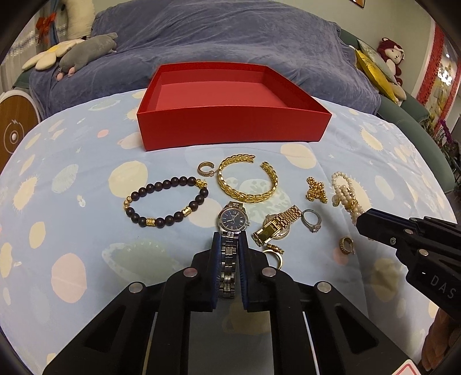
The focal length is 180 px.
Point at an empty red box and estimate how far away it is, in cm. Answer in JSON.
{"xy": [230, 127], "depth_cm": 18.8}
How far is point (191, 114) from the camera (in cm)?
16.4
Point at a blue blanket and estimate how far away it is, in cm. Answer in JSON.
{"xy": [230, 43], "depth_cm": 78.5}
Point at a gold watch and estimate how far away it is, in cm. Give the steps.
Location: (276, 227)
Edge pixels: (266, 217), (287, 234)
Span in the image = √((287 − 266)² + (234 − 217)²) = 27 px
True span ≈ 2.3 cm
Depth = focal length × true span / span in the image = 180 × 2.3 / 27 = 15.3 cm
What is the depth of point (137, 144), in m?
0.191
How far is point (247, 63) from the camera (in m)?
0.649
